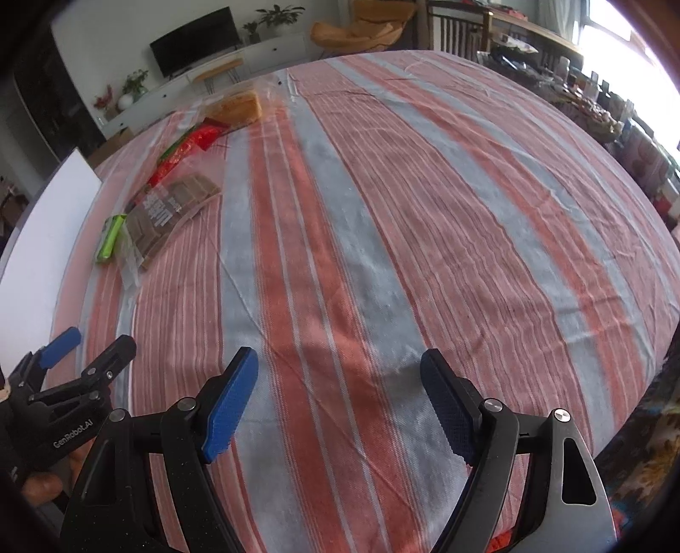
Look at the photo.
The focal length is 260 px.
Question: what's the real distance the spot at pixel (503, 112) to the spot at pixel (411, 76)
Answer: 16.5cm.

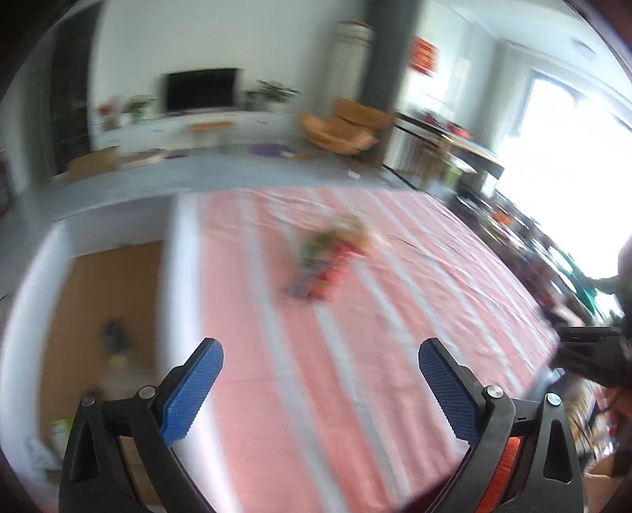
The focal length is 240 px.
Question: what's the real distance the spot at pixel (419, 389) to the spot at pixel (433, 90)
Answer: 308.1cm.

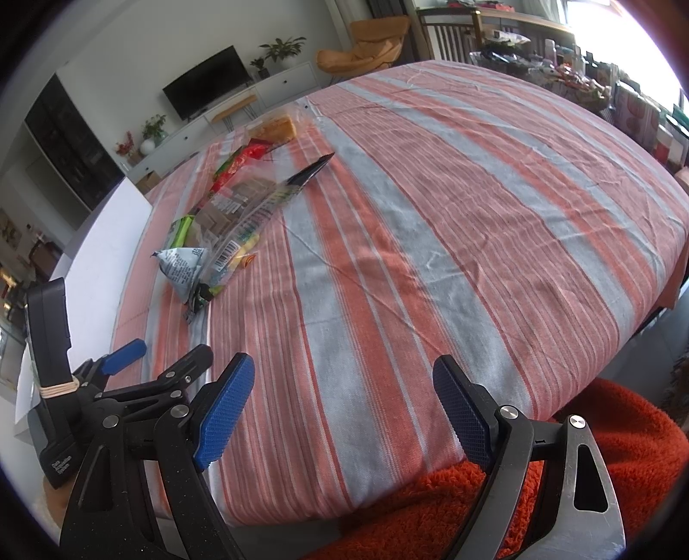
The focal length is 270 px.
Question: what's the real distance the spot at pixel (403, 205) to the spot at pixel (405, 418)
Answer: 16.1cm.

